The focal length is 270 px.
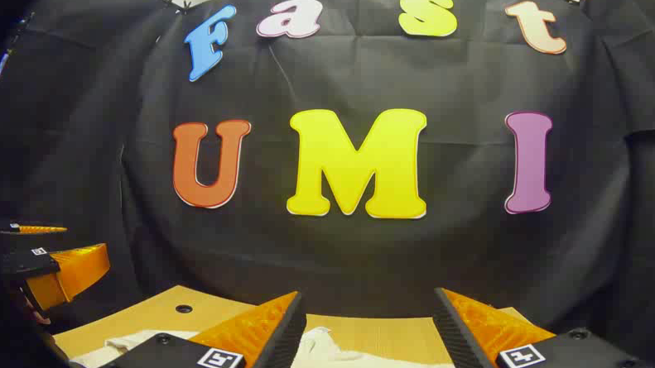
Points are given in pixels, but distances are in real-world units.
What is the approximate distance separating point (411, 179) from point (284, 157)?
0.34 m

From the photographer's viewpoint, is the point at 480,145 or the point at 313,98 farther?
the point at 313,98

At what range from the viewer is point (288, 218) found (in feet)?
2.36

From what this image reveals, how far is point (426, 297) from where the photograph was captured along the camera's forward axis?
0.65m

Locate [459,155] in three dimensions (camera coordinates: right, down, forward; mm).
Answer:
(332, -83, 610)

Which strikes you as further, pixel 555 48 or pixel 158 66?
pixel 158 66

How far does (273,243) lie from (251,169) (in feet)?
0.81

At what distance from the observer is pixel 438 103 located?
62.9 centimetres

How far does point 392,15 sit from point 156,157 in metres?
0.98

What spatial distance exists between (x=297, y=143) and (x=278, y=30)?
0.48 metres

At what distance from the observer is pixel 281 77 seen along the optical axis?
0.74 metres

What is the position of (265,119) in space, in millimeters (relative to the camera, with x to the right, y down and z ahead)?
(-186, -210, 743)

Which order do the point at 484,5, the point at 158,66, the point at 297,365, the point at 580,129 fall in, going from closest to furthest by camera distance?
the point at 297,365 → the point at 580,129 → the point at 484,5 → the point at 158,66

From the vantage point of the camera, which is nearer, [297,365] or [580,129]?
[297,365]

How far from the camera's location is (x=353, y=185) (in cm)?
67.0

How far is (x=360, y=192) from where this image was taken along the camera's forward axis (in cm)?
66.6

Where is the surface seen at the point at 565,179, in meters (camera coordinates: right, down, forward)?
(0.660, -0.009, 0.525)

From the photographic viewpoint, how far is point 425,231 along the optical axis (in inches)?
24.88

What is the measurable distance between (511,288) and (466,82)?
0.70 m

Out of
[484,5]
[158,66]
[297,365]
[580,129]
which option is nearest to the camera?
[297,365]

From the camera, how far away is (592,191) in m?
0.49

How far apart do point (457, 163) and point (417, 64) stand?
0.34 m

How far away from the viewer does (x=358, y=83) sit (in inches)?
26.95
